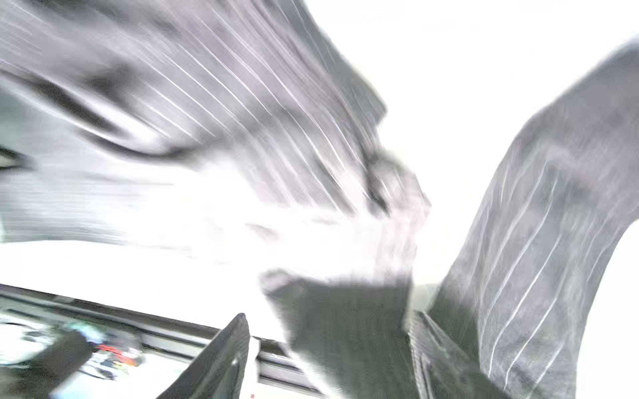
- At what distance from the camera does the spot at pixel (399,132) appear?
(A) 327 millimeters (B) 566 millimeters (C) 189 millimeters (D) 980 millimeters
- C
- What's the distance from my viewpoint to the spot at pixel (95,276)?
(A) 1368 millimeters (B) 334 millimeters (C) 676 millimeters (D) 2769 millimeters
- B
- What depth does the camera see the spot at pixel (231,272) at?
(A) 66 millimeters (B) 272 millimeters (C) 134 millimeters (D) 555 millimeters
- B
